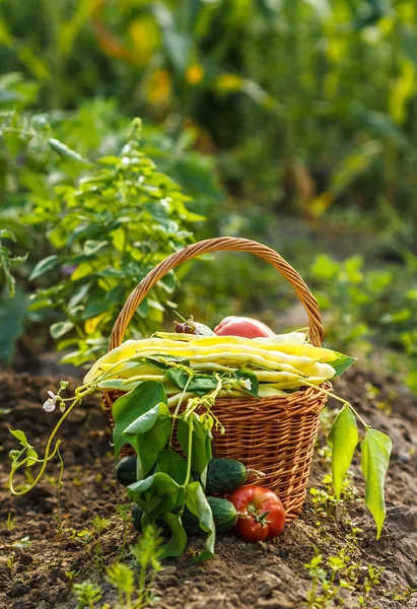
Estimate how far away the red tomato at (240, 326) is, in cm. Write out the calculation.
Endpoints: (214, 328), (274, 334)
Real size ~ 17.8 cm
Size in the image = sqrt((274 - 214)**2 + (334 - 328)**2) = 60 px
Focal length ~ 840 px
Distance = focal length * real size / size in the image = 840 * 17.8 / 60 = 249.2 cm
